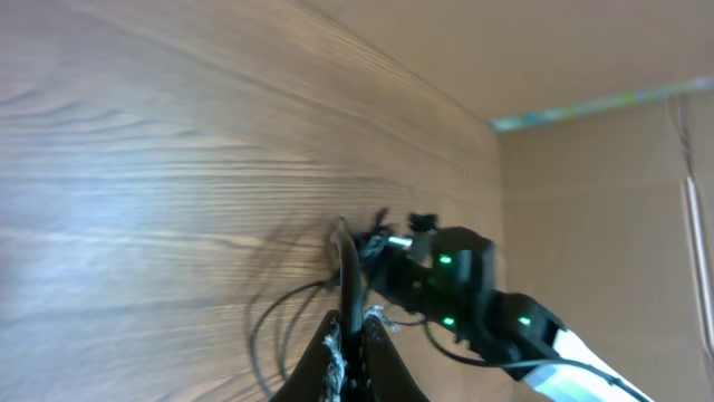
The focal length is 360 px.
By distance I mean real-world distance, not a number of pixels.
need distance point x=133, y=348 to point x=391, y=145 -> 52.5 cm
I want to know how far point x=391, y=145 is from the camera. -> 71.2 cm
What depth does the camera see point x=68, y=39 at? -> 33.6 cm
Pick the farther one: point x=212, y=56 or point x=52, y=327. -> point x=212, y=56
